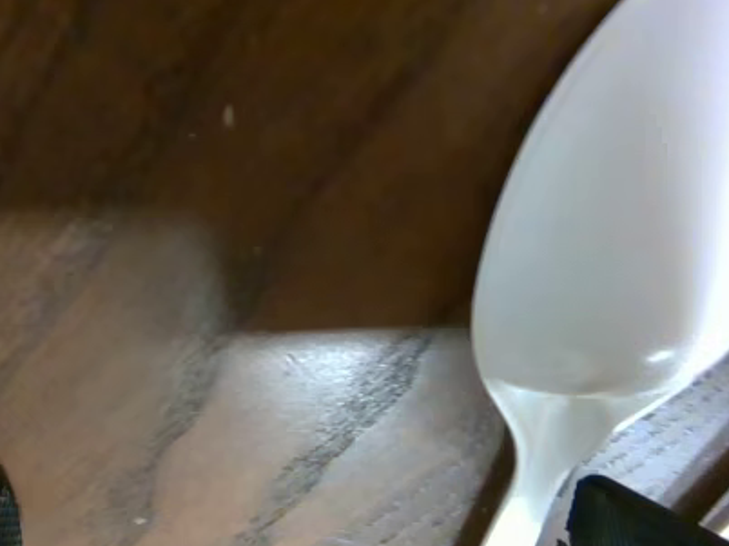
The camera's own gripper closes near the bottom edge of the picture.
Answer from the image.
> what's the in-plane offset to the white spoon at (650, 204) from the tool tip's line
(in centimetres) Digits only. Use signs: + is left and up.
-4.2, 5.4
